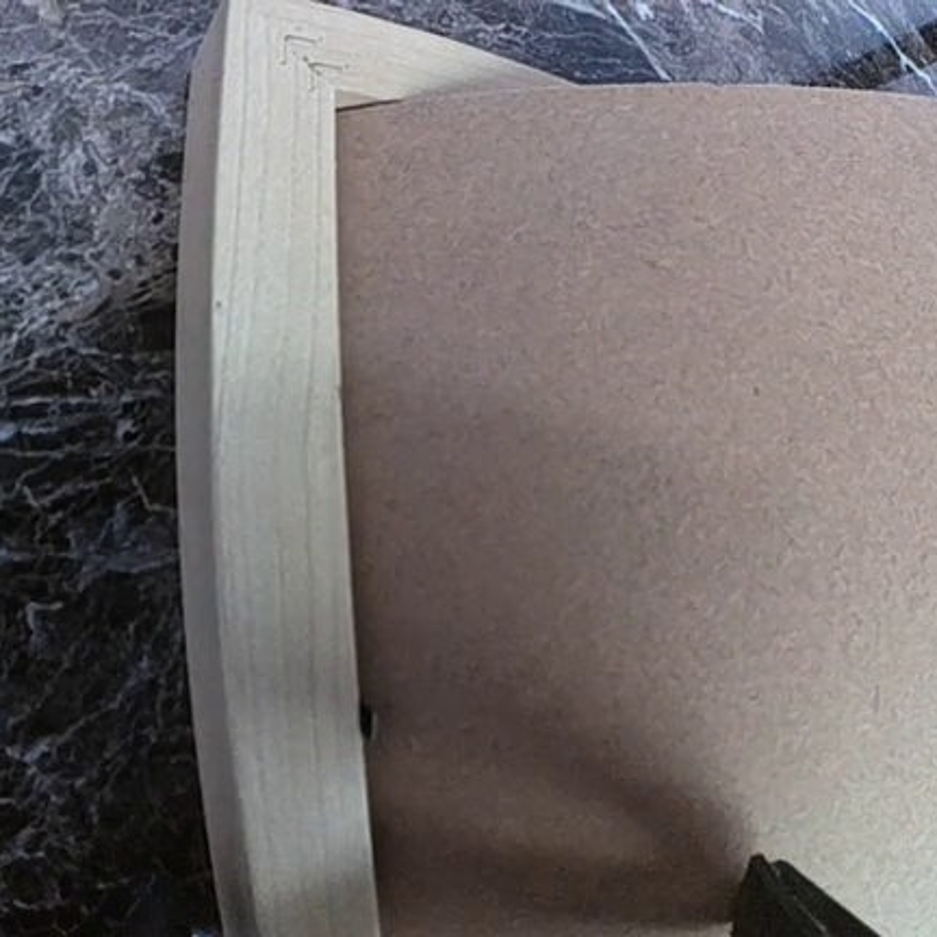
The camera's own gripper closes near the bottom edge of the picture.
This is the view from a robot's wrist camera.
sideways move to the board at 703,434 (m; positive means right): 0.033
remaining gripper advance to the board at 703,434 (m): 0.032
Cam view up-or-down from the tool axis for the board at 703,434: up
